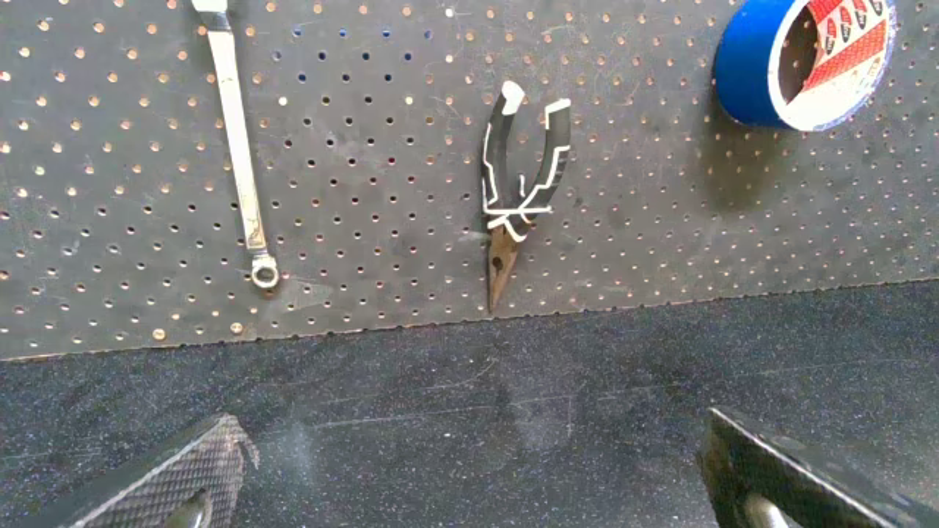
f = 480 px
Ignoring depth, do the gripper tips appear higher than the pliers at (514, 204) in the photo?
No

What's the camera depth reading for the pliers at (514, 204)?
33.1 cm

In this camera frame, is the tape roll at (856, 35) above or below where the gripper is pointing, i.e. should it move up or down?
Up

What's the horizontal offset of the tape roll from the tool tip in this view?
24.0 cm right

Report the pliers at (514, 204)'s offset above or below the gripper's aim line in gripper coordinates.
3.6 cm down

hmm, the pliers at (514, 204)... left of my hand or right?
Right

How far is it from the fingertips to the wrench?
27.5 cm

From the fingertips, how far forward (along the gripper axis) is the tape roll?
28.8 cm

